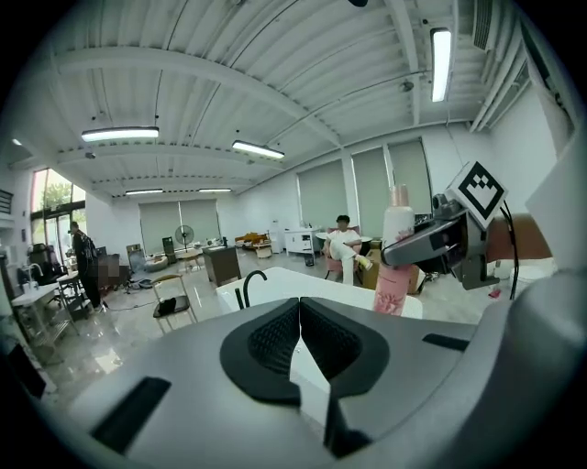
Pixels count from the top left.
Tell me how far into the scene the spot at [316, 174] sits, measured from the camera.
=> Approximately 368.4 cm.
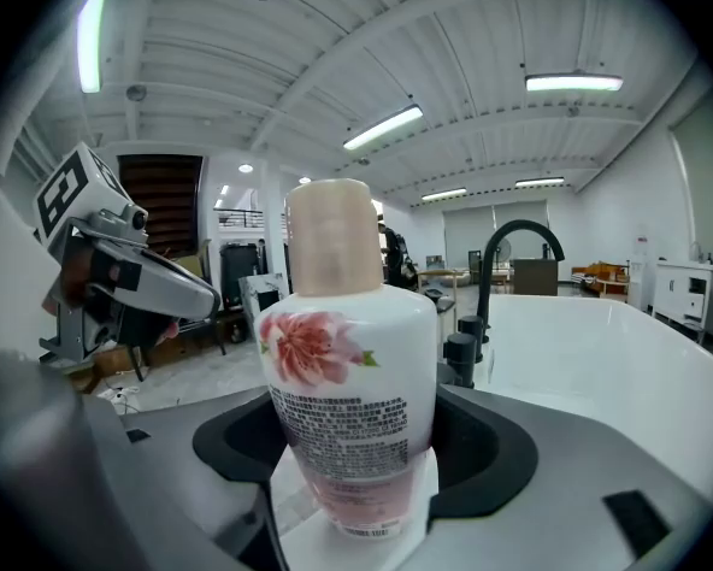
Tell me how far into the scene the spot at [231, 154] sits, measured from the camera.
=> Approximately 196.1 cm.
